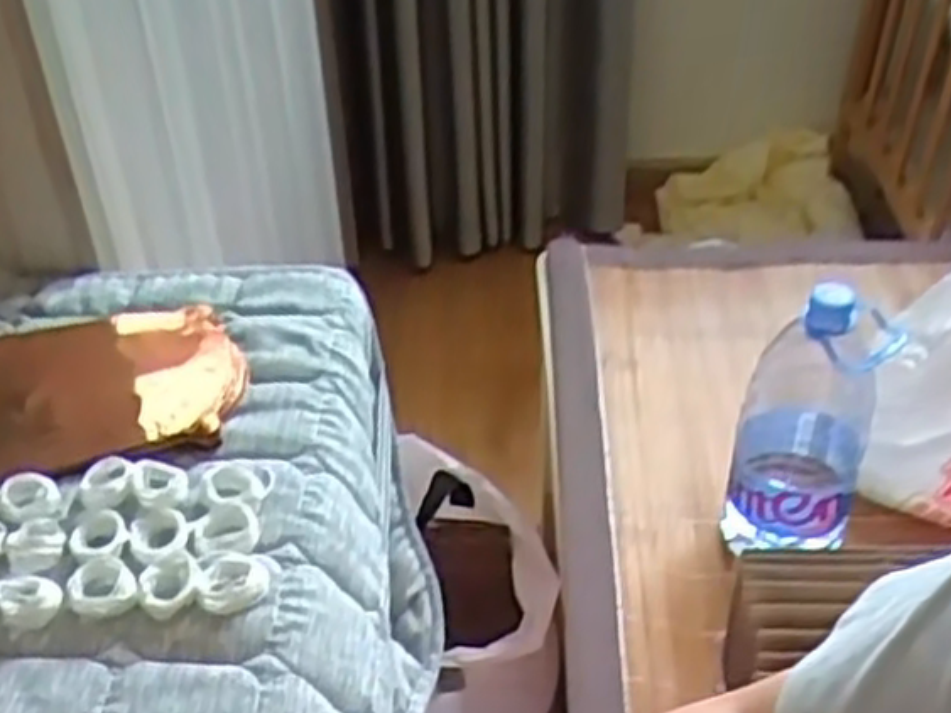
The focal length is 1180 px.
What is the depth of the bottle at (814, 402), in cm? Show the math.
Endpoints: (851, 286), (767, 550)
Real size ≈ 22.6 cm
Size in the image = √((851 - 767)² + (550 - 286)²) = 277 px
Depth = focal length · real size / size in the image = 1180 · 22.6 / 277 = 96.3 cm
